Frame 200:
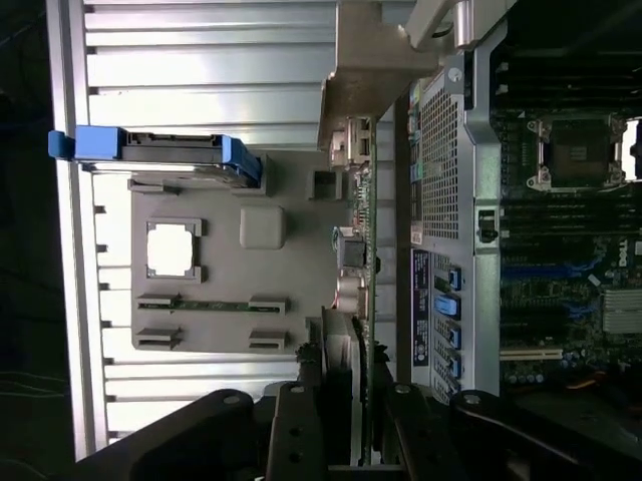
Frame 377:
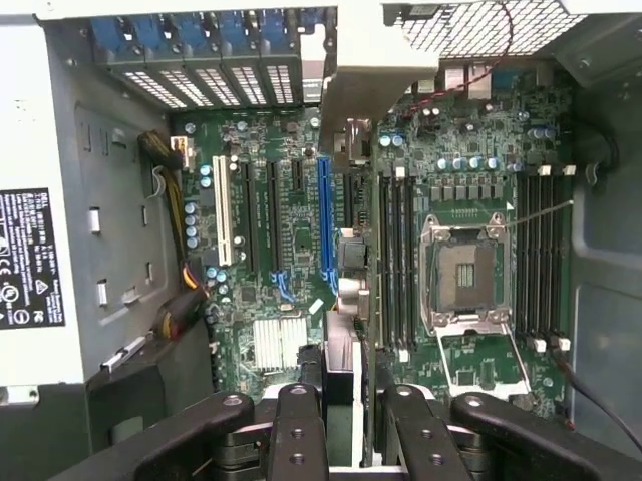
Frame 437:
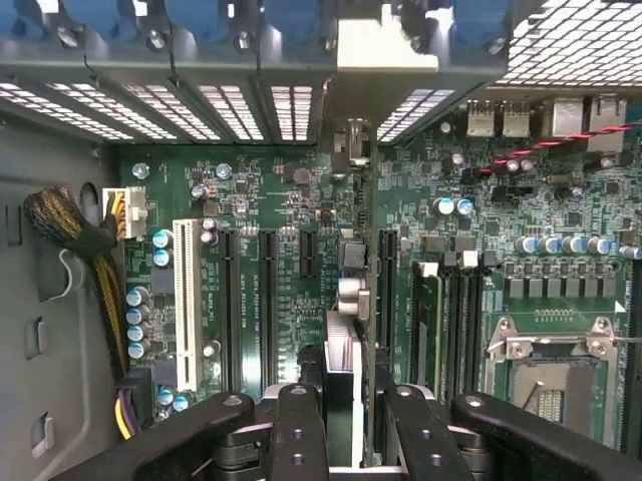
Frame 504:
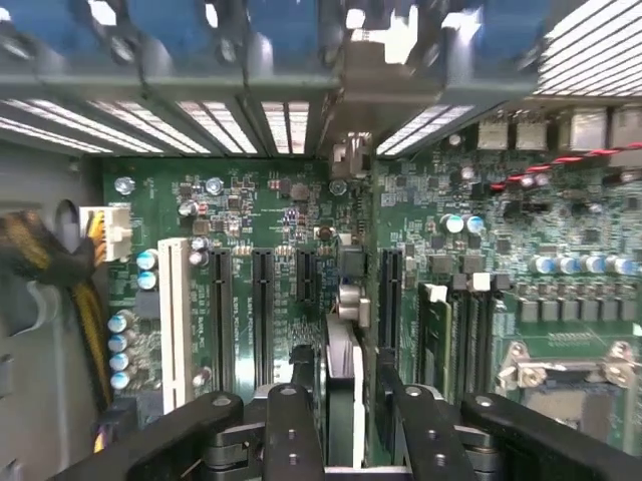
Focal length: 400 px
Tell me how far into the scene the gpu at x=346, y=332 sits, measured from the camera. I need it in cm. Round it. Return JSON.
{"result_cm": 14}
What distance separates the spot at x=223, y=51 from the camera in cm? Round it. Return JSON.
{"result_cm": 8}
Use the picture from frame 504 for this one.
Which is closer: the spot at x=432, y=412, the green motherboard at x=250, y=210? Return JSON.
{"result": "spot at x=432, y=412"}
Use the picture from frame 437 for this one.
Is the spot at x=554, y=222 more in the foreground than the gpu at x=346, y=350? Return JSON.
{"result": false}
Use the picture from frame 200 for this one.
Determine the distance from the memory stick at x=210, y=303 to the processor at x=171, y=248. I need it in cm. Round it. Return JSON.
{"result_cm": 7}
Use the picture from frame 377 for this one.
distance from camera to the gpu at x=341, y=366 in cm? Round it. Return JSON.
{"result_cm": 12}
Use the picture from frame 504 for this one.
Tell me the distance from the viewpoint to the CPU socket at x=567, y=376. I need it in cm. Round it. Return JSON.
{"result_cm": 20}
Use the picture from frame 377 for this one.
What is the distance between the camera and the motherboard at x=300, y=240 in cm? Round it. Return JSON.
{"result_cm": 33}
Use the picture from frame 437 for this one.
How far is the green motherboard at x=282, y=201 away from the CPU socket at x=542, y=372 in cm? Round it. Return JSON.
{"result_cm": 17}
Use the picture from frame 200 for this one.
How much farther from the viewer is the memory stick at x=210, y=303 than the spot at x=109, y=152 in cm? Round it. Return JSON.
{"result_cm": 15}
